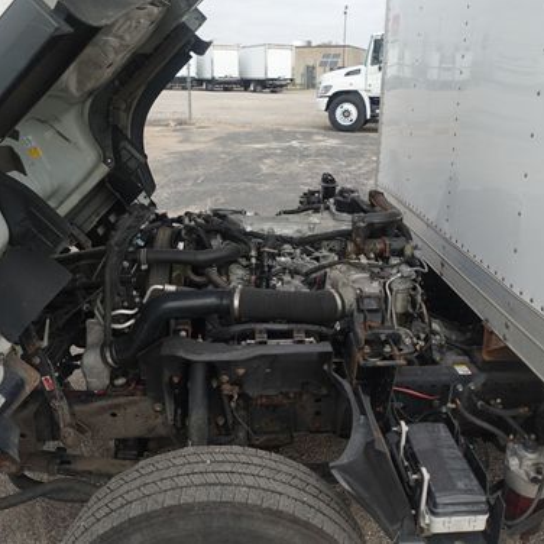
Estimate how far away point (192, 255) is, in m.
1.78
